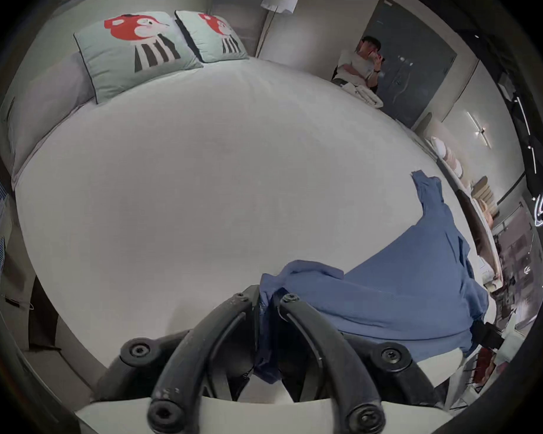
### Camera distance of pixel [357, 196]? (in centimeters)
It's 20.8 cm away.

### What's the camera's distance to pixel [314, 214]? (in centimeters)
The camera is 16.9 cm from pixel [314, 214].

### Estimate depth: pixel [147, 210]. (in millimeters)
126 mm from the camera.

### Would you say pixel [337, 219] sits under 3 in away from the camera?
No

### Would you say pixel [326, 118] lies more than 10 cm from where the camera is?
Yes

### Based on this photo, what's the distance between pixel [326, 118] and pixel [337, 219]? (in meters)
approx 0.298 m

